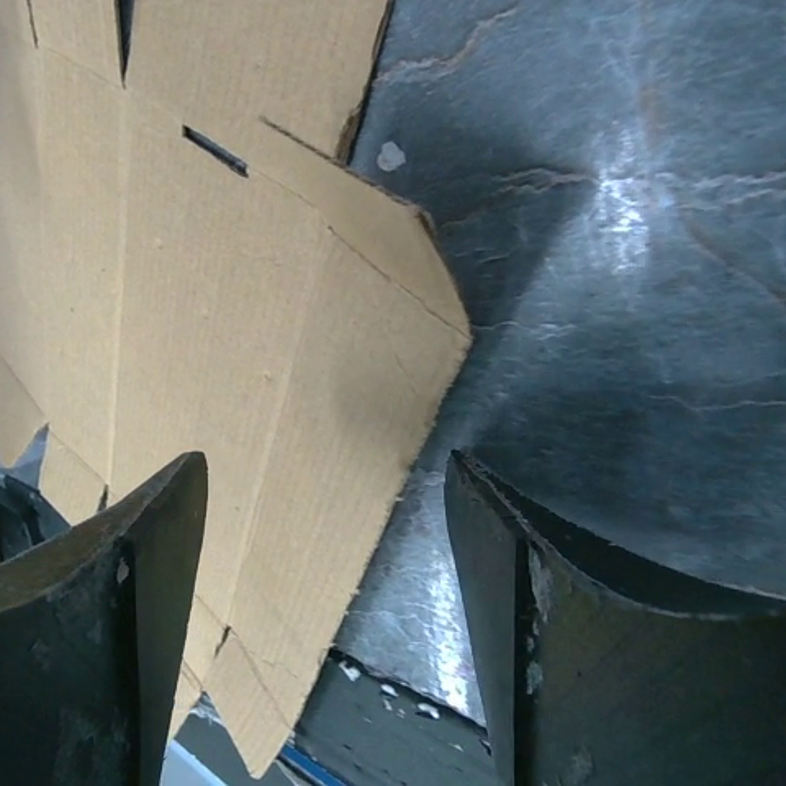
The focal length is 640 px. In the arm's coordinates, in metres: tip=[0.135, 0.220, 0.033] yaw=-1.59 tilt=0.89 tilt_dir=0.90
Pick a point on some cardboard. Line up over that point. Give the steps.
Cardboard: pixel (167, 279)
Spot straight below the gripper: (378, 445)
Gap right in the picture ≈ -0.093 m
Gap up in the picture ≈ 0.029 m
Picture right, in the arm's axes = (cos(yaw), sin(yaw)) = (cos(-1.59), sin(-1.59)) = (-0.019, -1.000)
Picture up, in the arm's axes = (-sin(yaw), cos(yaw)) = (1.000, -0.019)
Move = gap right × picture right + gap up × picture up = -0.093 × (-0.019, -1.000) + 0.029 × (1.000, -0.019) = (0.031, 0.092) m
Goal = tip + move = (0.135, 0.220) + (0.031, 0.092) = (0.166, 0.312) m
Distance to move = √(0.031² + 0.092²) = 0.097 m
Lined up before the move (within 0.02 m)? 0.097 ≥ 0.02, so no
